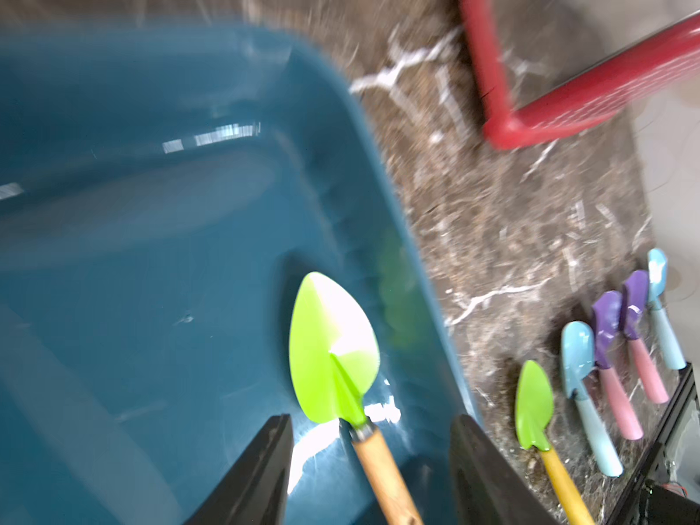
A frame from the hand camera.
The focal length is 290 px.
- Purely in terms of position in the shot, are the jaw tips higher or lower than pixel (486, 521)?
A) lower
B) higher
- B
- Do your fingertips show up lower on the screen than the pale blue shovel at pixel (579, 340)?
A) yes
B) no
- A
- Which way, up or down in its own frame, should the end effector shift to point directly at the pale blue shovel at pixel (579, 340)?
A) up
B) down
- B
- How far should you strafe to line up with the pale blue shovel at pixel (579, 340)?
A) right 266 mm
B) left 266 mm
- A
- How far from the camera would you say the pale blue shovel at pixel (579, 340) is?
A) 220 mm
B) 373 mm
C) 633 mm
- B
